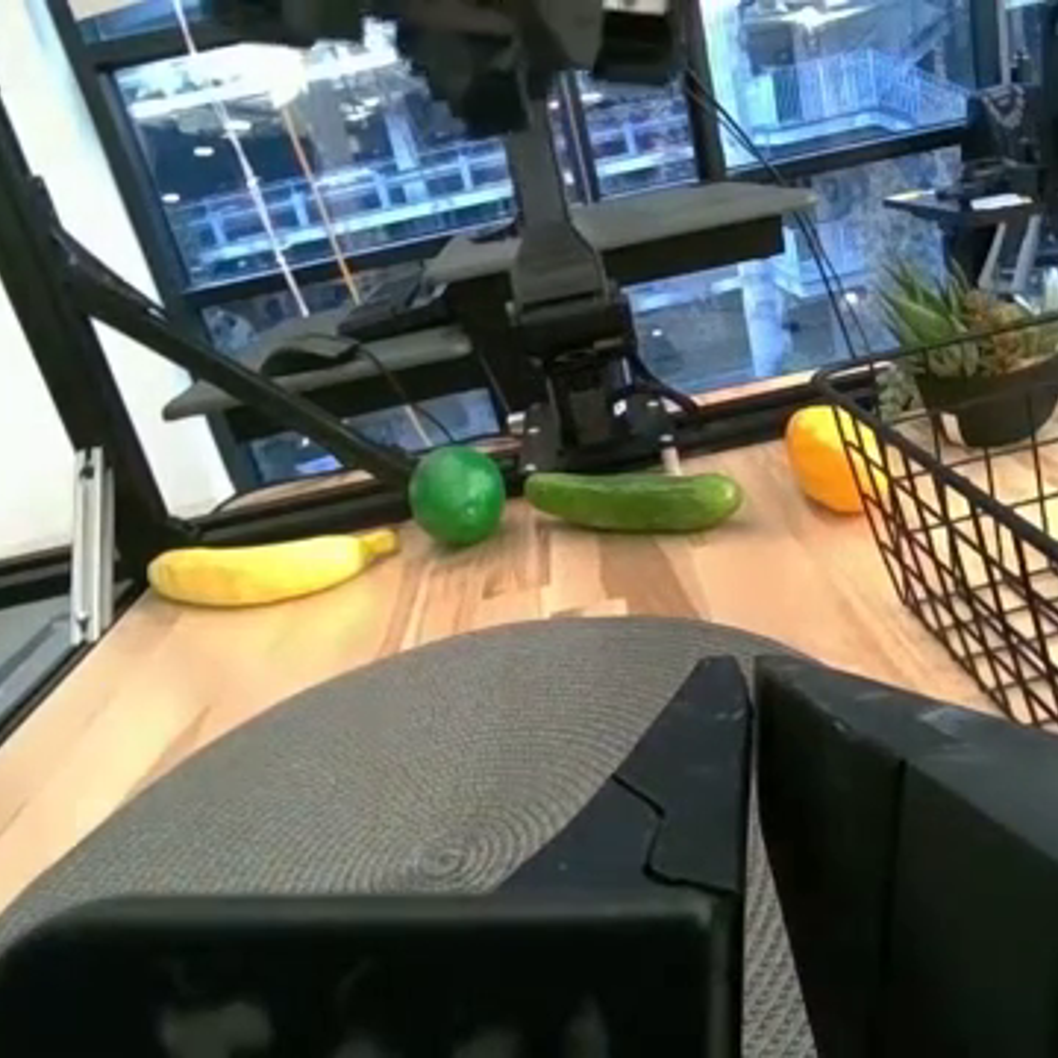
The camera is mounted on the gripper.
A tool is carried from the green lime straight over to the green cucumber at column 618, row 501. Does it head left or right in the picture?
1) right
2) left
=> 1) right
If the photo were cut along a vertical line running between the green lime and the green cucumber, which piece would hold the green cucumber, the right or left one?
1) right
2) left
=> 1) right
